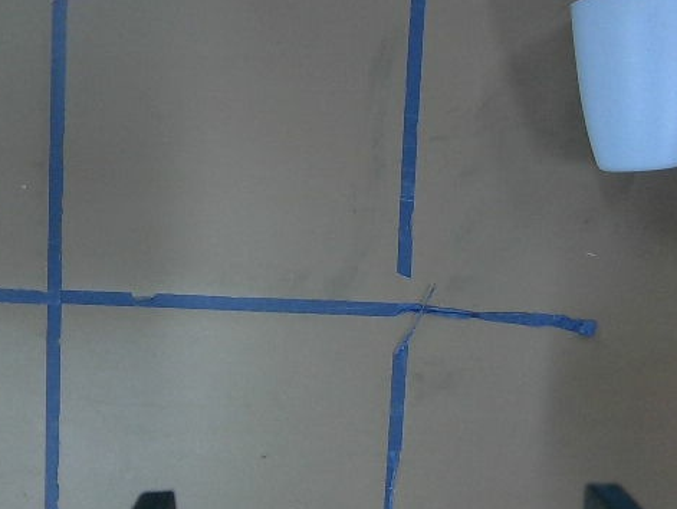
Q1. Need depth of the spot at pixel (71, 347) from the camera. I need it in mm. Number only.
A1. 471

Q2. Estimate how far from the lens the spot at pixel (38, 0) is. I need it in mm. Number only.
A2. 449

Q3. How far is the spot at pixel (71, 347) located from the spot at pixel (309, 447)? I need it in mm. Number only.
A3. 185

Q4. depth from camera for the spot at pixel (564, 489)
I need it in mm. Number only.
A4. 486

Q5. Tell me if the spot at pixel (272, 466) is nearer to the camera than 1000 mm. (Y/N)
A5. Y.

